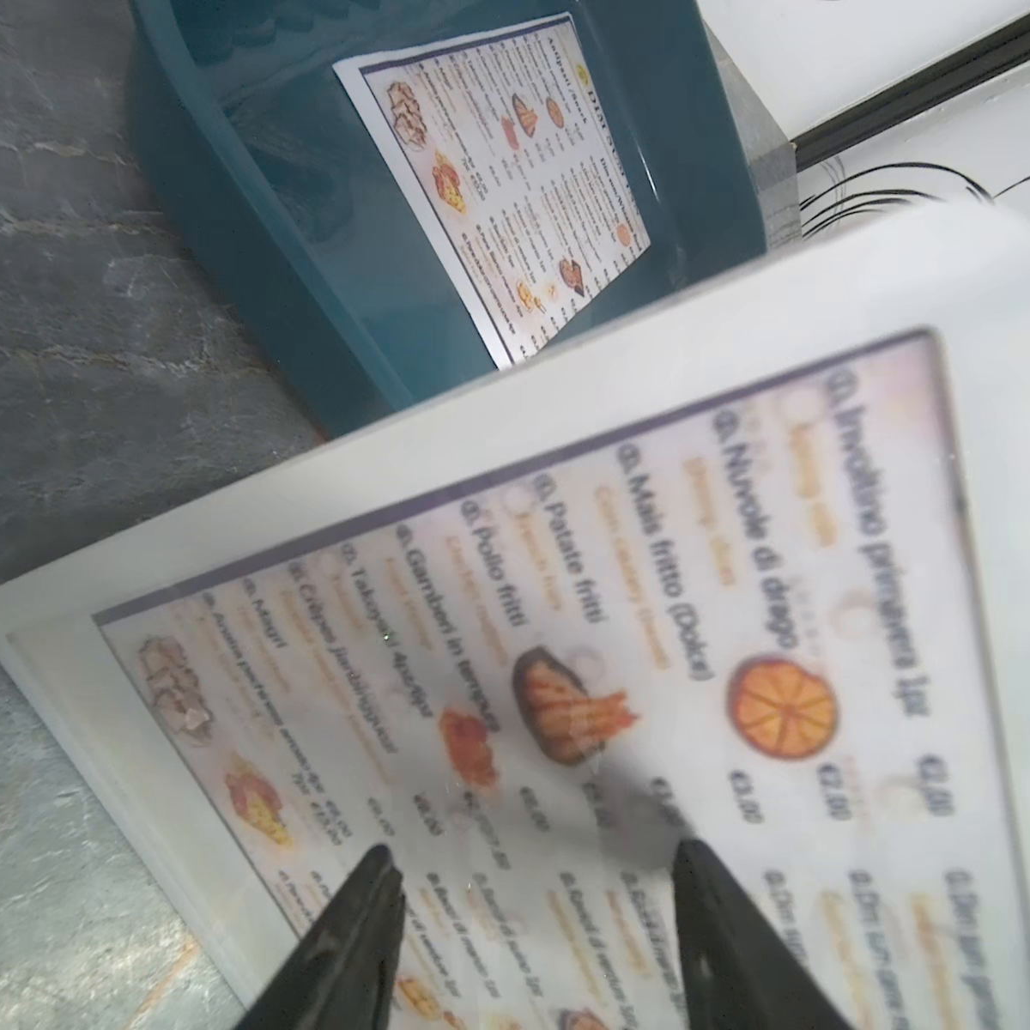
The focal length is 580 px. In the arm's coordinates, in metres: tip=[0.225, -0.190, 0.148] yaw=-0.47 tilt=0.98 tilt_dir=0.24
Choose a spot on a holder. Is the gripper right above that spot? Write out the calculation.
Holder: pixel (310, 284)
Where the gripper would land: (461, 818)
Error right in the picture ≈ -0.006 m
Error up in the picture ≈ 0.114 m
Picture right, in the arm's axes = (cos(yaw), sin(yaw)) = (cos(-0.47), sin(-0.47)) = (0.892, -0.453)
Picture up, in the arm's axes = (-sin(yaw), cos(yaw)) = (0.453, 0.892)
Move = error right * picture right + error up * picture up = -0.006 * (0.892, -0.453) + 0.114 * (0.453, 0.892) = (0.046, 0.104) m
New position = tip + move = (0.225, -0.190) + (0.046, 0.104) = (0.271, -0.086) m
Length of the move = sqrt(0.046^2 + 0.104^2) = 0.114 m
Lined up (within 0.02 m)? 0.114 >= 0.02, so no
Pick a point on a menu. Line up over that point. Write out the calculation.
Menu: pixel (741, 578)
Where the gripper would land: (461, 818)
Error right in the picture ≈ -0.001 m
Error up in the picture ≈ 0.040 m
Picture right, in the arm's axes = (cos(yaw), sin(yaw)) = (cos(-0.47), sin(-0.47)) = (0.892, -0.453)
Picture up, in the arm's axes = (-sin(yaw), cos(yaw)) = (0.453, 0.892)
Move = error right * picture right + error up * picture up = -0.001 * (0.892, -0.453) + 0.040 * (0.453, 0.892) = (0.017, 0.036) m
New position = tip + move = (0.225, -0.190) + (0.017, 0.036) = (0.242, -0.154) m
Length of the move = sqrt(0.017^2 + 0.036^2) = 0.040 m
Lined up already (within 0.02 m)? 0.040 >= 0.02, so no
